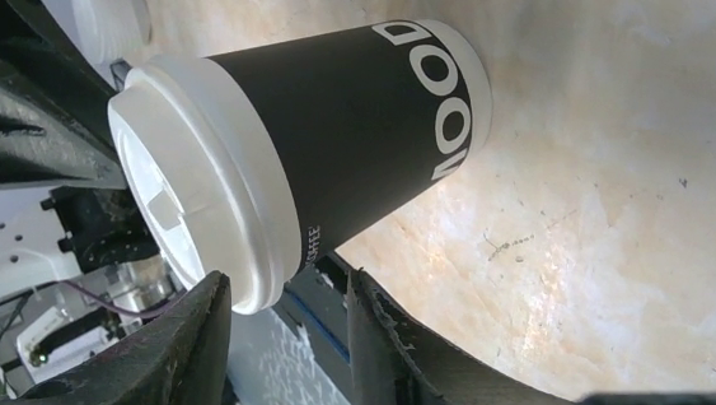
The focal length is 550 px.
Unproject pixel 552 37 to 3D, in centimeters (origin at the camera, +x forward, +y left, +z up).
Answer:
(17.9, -6.0, 5.2)

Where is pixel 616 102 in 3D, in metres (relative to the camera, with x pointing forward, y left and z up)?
(0.171, -0.076, 0.030)

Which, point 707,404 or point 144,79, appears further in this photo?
point 144,79

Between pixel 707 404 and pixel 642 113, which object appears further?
pixel 642 113

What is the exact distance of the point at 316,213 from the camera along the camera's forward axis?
0.162 metres

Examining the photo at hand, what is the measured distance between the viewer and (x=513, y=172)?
21.6cm

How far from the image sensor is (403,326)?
0.103m

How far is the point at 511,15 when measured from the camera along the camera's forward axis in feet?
0.616

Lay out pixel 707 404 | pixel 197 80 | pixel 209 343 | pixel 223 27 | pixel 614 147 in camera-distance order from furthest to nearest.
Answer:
pixel 223 27 > pixel 614 147 > pixel 197 80 > pixel 209 343 > pixel 707 404

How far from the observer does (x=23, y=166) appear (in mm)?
201

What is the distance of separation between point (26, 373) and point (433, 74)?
955 millimetres

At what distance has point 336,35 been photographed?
0.637ft

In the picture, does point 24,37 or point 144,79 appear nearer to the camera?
point 144,79

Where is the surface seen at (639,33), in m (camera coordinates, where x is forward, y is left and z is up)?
(0.157, -0.076, 0.046)

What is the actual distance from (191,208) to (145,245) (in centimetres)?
40.6

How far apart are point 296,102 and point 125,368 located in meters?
0.099

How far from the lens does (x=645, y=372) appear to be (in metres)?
0.202

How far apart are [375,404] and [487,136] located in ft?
0.476

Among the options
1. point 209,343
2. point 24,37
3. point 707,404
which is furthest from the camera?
point 24,37

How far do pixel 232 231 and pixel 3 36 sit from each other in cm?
14.5

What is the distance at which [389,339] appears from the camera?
0.096m

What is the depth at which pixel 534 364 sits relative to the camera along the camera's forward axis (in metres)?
0.251

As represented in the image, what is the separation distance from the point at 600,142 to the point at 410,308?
172 millimetres
